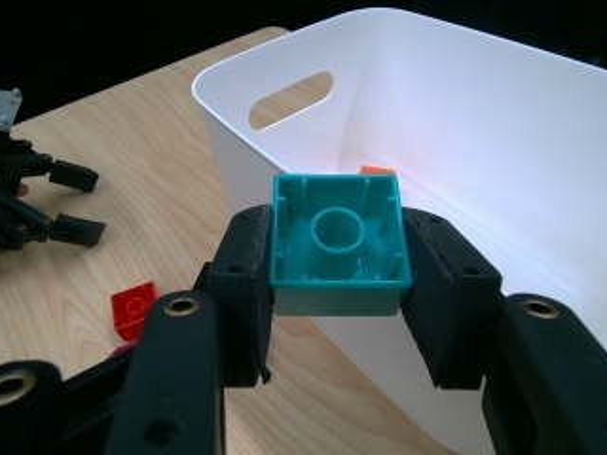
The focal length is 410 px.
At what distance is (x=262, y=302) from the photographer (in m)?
0.08

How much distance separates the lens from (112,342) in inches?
11.70

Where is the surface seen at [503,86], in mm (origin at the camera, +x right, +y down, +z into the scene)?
(133, -94, 273)

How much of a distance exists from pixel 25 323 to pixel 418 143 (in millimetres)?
346

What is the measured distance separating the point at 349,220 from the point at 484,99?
0.765ft

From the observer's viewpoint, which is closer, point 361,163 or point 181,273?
point 181,273

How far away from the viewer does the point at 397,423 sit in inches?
9.71

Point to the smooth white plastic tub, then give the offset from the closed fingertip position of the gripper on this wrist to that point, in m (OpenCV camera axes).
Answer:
(507,179), offset (0.142, -0.042, 0.191)

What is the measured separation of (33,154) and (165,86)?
0.23 m

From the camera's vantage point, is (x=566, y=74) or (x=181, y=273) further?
(x=181, y=273)

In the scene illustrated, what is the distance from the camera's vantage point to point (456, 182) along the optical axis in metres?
0.34

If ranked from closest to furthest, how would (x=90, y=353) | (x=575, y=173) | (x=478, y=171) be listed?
(x=575, y=173)
(x=90, y=353)
(x=478, y=171)

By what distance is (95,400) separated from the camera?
0.06m

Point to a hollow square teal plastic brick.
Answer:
(338, 243)

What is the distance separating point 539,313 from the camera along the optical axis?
7.0 centimetres

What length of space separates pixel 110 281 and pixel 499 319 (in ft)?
1.08

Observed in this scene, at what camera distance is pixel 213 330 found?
0.212ft

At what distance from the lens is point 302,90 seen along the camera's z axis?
1.731 ft

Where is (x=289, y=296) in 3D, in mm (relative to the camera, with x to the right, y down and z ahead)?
(-3, 16, 94)
